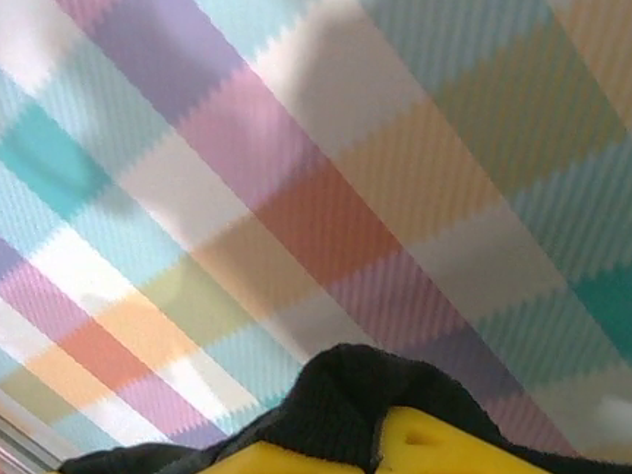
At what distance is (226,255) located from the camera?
503 millimetres

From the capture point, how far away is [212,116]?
423 millimetres

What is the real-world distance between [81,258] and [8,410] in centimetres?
37.6

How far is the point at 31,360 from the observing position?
2.346 ft

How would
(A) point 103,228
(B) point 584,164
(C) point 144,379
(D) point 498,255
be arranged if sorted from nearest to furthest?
(B) point 584,164
(D) point 498,255
(A) point 103,228
(C) point 144,379

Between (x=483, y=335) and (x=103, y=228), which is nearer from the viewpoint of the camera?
(x=483, y=335)

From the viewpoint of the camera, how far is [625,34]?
30.1 centimetres

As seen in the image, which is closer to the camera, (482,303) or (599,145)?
(599,145)

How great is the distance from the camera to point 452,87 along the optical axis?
1.150 feet

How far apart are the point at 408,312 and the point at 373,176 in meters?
0.129

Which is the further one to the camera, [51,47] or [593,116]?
[51,47]

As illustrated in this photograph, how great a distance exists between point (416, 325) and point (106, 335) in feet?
1.135

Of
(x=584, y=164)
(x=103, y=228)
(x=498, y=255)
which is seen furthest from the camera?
(x=103, y=228)

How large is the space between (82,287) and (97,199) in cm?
12.6

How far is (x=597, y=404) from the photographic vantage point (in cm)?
46.5

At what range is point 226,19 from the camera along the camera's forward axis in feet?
1.229

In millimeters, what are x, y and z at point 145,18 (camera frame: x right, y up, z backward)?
(-115, 148, -394)

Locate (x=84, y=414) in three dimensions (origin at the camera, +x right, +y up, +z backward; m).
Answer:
(-0.293, -0.225, -0.754)

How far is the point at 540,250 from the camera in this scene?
398 mm

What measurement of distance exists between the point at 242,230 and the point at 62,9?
206 millimetres

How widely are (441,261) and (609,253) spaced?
0.389ft

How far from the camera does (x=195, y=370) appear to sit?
2.029 ft

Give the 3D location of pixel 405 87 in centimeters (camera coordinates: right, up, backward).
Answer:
(5.7, 9.5, -36.1)
